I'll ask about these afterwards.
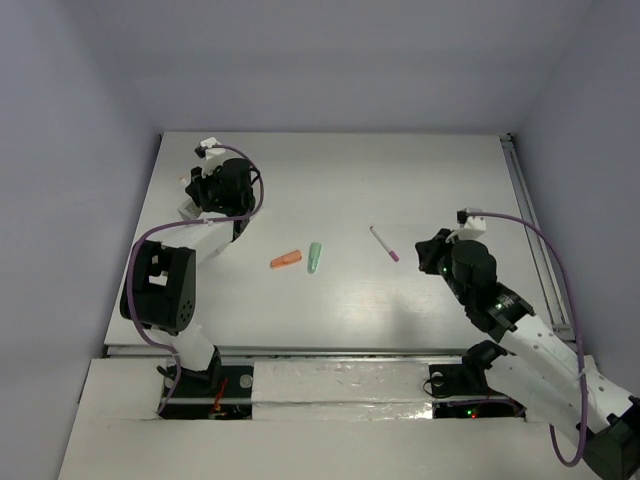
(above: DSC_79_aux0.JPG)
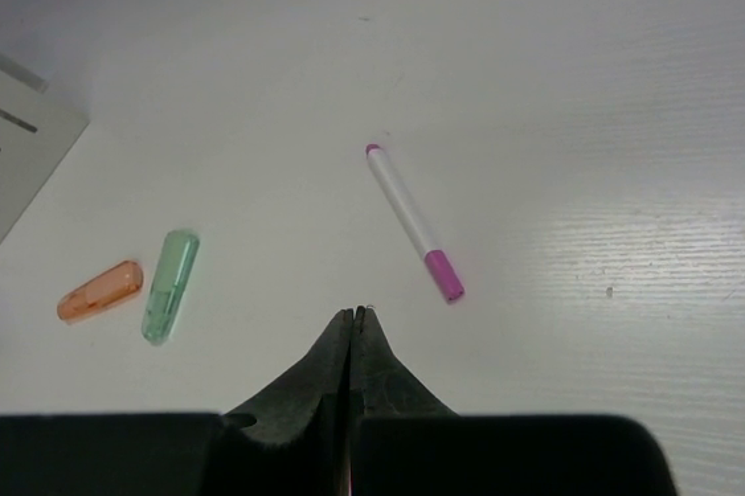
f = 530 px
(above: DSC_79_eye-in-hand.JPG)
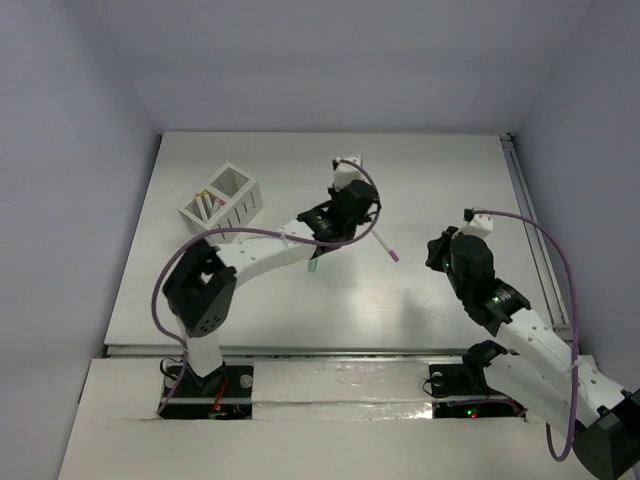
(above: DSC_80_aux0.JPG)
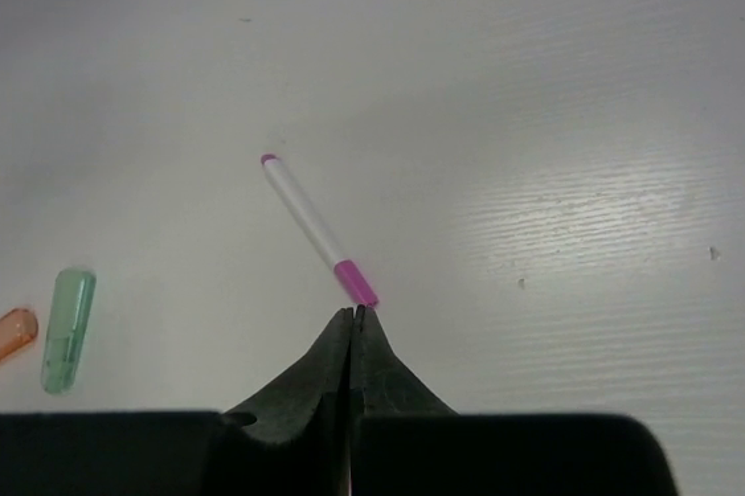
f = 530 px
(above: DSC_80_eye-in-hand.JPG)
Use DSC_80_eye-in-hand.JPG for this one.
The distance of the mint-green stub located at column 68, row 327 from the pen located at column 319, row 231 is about 19 cm.
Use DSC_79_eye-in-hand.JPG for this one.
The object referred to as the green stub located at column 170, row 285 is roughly 9 cm long.
